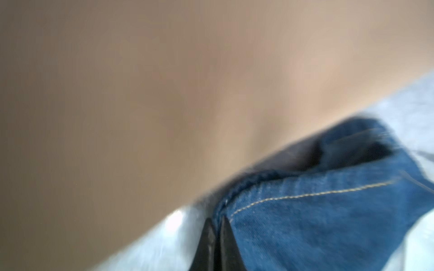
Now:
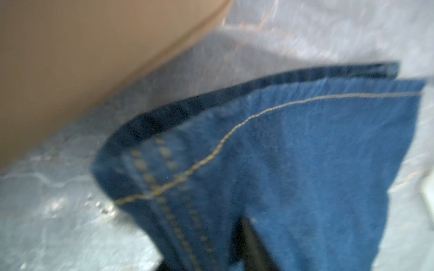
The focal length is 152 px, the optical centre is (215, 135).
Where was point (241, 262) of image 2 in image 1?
on the gripper
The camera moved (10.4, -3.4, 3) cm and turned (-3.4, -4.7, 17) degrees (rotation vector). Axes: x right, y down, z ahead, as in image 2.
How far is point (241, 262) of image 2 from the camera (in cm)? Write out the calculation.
Same point in image 1: it moves with the camera, so can't triangulate
Depth ≈ 6.0 cm
